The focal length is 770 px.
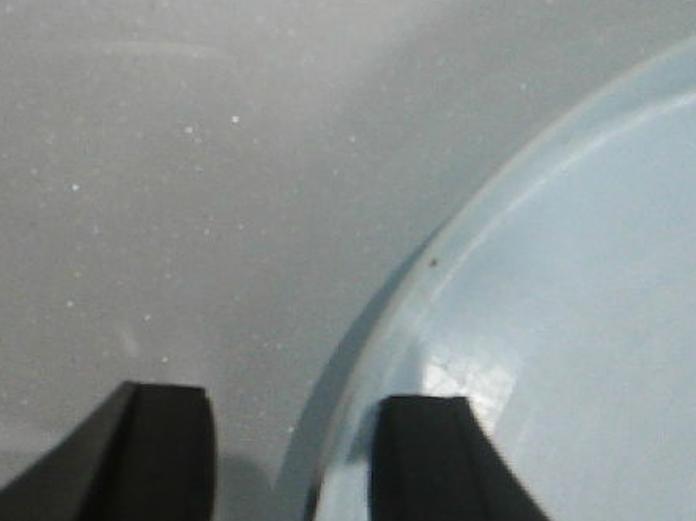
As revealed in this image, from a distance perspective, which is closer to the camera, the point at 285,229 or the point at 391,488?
the point at 391,488

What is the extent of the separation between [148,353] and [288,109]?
47 mm

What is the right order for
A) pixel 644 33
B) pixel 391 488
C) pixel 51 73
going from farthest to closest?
pixel 644 33 → pixel 51 73 → pixel 391 488

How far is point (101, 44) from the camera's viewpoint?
0.384 ft

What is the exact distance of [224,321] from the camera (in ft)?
0.425

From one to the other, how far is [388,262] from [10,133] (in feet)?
0.211

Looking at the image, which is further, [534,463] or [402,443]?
[534,463]

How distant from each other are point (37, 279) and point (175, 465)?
0.149 ft

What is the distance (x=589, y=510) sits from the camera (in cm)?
14.8

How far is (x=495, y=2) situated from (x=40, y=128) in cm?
7.6

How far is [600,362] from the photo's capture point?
0.469 feet

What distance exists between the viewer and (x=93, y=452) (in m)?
0.090

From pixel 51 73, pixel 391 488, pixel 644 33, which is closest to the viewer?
pixel 391 488

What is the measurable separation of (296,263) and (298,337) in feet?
0.043

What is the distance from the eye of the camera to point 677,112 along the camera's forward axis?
5.40 inches

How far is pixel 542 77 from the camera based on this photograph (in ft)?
0.442

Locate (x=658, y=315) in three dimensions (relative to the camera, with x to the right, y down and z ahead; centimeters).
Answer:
(5.6, 1.0, 14.4)

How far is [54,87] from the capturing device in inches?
4.58

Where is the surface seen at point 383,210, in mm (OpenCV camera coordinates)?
(6, -9, 133)

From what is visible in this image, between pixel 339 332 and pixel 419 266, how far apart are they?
18mm

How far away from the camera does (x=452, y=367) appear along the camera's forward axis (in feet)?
0.439

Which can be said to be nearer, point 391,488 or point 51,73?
point 391,488

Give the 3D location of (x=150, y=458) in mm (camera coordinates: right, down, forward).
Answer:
(-24, 24, 94)
